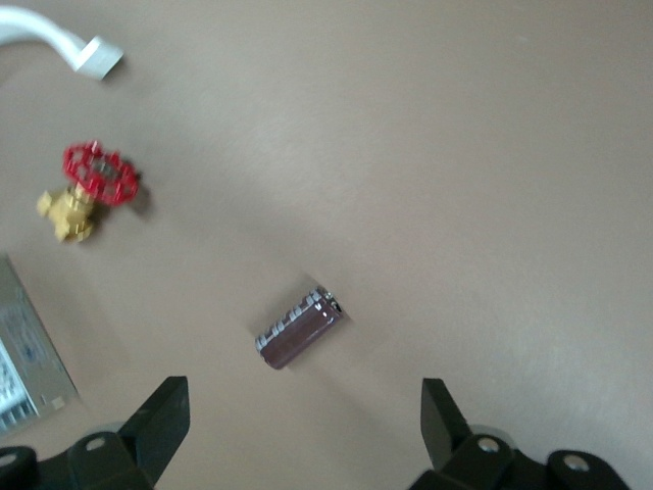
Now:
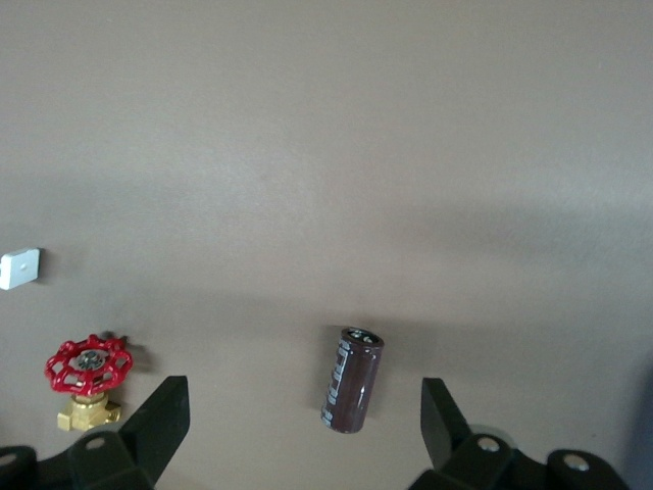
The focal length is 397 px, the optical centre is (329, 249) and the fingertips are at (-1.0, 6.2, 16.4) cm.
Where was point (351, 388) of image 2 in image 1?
[297, 331]
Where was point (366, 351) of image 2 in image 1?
[329, 311]
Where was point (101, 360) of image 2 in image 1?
[113, 175]
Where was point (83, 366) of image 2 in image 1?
[96, 169]
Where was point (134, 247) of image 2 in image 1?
[199, 109]
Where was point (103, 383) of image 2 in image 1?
[101, 193]
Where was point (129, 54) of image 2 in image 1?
out of view
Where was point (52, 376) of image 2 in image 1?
[68, 158]
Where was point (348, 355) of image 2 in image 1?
[312, 305]
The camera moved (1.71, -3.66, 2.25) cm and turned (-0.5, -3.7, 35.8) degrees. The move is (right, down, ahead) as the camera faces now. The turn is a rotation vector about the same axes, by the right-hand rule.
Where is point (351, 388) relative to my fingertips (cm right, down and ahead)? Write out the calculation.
Match in image 1: (297, 331)
Lens distortion: small
Corrected for the turn = (297, 331) rotated by (0.5, 3.7, -35.8) degrees = (374, 323)
Parallax in y = 323 − 388 = -65 px
Pixels from centre = 323 − 249 = 74 px
Depth = (focal length × move down − pixels from centre × move ahead) ÷ parallax = (397 × (-3.66) − 74 × 2.25) ÷ (-65) = (-1453.02 − 166.5) ÷ (-65) = -1619.52 ÷ (-65) = 24.9 cm
Right of the camera = (x − centre x) × depth ÷ focal length = (351 − 329) × 24.9 ÷ 397 = 1.4 cm
Down from the camera = (y − centre y) × depth ÷ focal length = (388 − 249) × 24.9 ÷ 397 = 8.7 cm
From the fingertips = (right, down, depth) − fingertips = (1.4, 8.7, 24.9) − (-1.0, 6.2, 16.4) = (2.4, 2.5, 8.5) cm
Between the fingers? no
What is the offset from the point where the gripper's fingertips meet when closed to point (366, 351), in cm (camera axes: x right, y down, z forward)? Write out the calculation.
Match in image 1: (329, 311)
Lens distortion: small
Corrected for the turn = (329, 311) rotated by (0.5, 3.7, -35.8) degrees = (388, 288)
Parallax in y = 288 − 351 = -63 px
Pixels from centre = 288 − 249 = 39 px
Depth = (focal length × move down − pixels from centre × move ahead) ÷ parallax = (397 × (-3.66) − 39 × 2.25) ÷ (-63) = (-1453.02 − 87.75) ÷ (-63) = -1540.77 ÷ (-63) = 24.5 cm
Right of the camera = (x − centre x) × depth ÷ focal length = (366 − 329) × 24.5 ÷ 397 = 2.3 cm
Down from the camera = (y − centre y) × depth ÷ focal length = (351 − 249) × 24.5 ÷ 397 = 6.3 cm
From the fingertips = (right, down, depth) − fingertips = (2.3, 6.3, 24.5) − (-1.0, 6.2, 16.4) = (3.3, 0.1, 8.1) cm
Between the fingers? no
